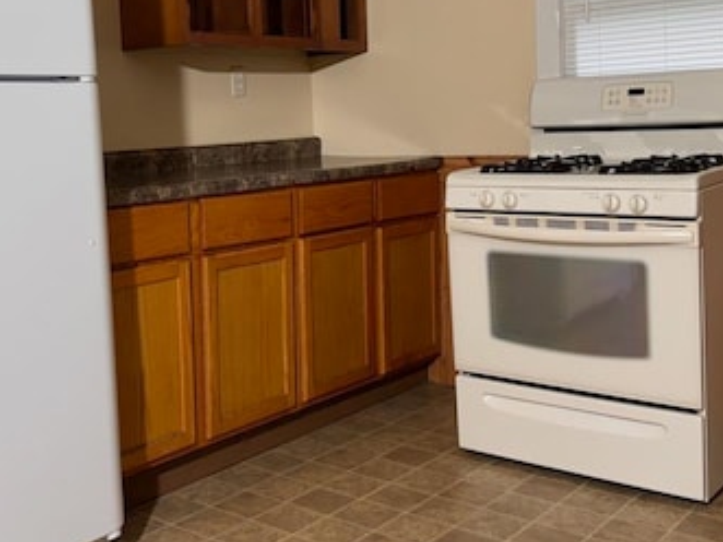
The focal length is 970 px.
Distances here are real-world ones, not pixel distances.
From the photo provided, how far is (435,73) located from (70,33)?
1.88 metres

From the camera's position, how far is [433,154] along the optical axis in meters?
3.82

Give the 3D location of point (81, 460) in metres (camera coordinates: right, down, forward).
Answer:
(-0.66, 0.44, 2.28)

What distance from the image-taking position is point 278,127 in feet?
12.8

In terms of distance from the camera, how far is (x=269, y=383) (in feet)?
10.1

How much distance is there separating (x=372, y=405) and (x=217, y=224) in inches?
46.4

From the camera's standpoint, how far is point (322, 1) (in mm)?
3633

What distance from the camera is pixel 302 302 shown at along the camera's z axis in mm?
3153

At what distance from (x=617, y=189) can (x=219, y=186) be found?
1111 millimetres

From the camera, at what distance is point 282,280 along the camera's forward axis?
3.08 meters

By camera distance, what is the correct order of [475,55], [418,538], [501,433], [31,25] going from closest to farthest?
[31,25] < [418,538] < [501,433] < [475,55]

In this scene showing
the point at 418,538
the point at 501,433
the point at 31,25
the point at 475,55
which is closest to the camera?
the point at 31,25

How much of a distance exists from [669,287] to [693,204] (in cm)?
23

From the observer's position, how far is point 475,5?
3615 mm

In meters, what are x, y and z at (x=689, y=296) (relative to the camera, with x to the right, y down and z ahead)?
(0.85, 0.06, 2.64)

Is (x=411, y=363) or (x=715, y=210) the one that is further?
(x=411, y=363)

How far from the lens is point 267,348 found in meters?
3.06

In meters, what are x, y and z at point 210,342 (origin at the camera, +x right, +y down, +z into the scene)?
(-0.44, 0.21, 2.85)

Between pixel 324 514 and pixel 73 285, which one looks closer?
pixel 73 285

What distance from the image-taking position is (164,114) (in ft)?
11.0

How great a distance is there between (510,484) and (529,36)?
5.17 feet

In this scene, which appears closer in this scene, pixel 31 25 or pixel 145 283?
pixel 31 25

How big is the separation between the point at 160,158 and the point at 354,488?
4.22 feet
